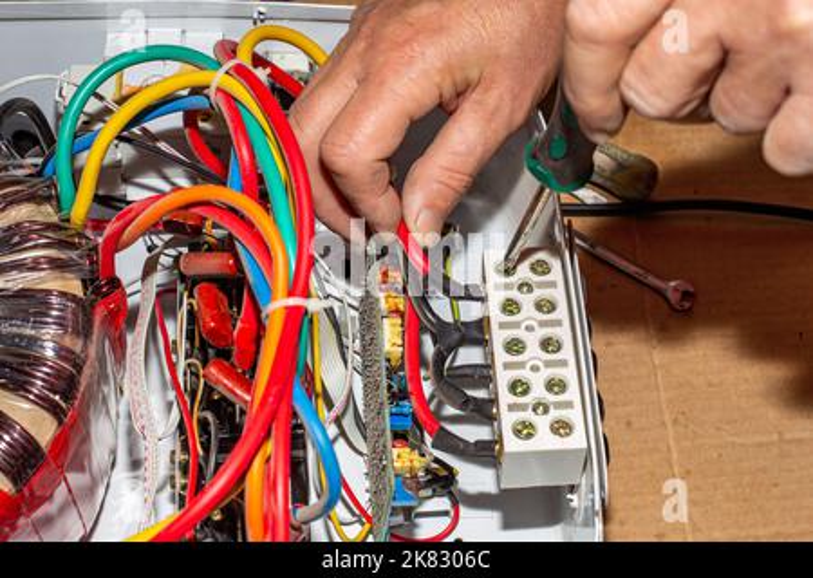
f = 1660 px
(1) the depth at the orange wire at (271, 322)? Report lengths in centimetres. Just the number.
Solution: 61.4
